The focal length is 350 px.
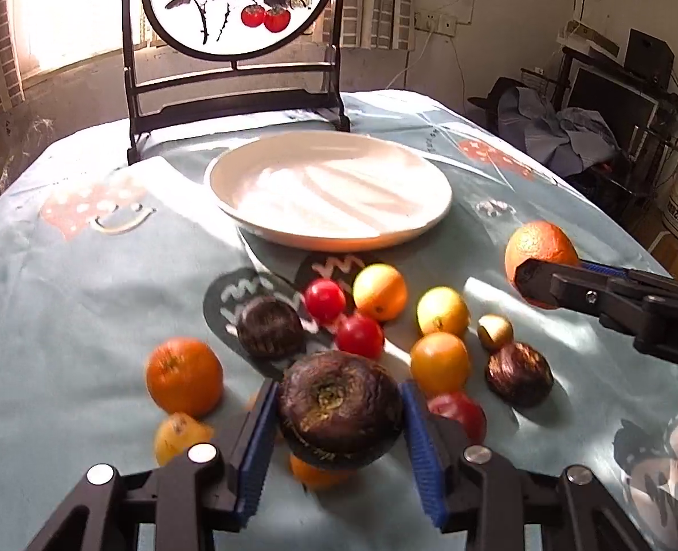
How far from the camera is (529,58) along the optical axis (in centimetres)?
121.3

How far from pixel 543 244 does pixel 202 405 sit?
19.2 centimetres

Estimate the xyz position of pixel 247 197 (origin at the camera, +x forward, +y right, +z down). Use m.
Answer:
(0.352, -0.095, -0.082)

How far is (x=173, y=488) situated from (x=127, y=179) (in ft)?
1.460

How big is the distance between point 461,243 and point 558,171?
895 millimetres

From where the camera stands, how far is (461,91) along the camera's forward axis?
1.265 m

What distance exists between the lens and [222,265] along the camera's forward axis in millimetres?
282

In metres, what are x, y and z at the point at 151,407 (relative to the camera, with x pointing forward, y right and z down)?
(0.182, -0.115, 0.079)

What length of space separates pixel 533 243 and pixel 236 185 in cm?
30.5

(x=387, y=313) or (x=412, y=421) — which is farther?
(x=387, y=313)

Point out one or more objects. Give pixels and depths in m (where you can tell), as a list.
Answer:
- black stand [236,89]
- dark brown mangosteen [339,401]: 0.103 m
- white plate [236,203]
- light blue patterned cloth [53,301]: 0.230 m

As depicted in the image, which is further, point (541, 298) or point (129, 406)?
point (129, 406)

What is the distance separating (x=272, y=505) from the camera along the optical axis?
5.84 inches

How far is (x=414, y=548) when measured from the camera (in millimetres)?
133

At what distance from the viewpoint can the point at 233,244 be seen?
301mm

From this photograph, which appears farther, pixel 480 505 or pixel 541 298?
pixel 541 298

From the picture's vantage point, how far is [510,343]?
0.724ft

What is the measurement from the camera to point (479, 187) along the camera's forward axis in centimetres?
40.4
